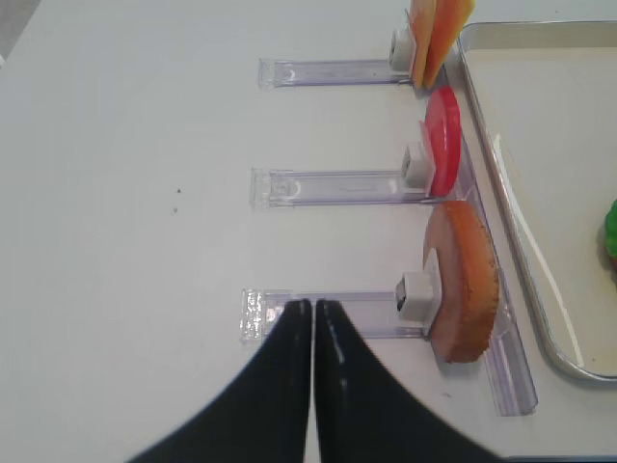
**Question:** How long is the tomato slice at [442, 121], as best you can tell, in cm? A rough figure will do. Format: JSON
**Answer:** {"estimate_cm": 8}

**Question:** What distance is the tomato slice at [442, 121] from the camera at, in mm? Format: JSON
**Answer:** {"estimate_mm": 331}

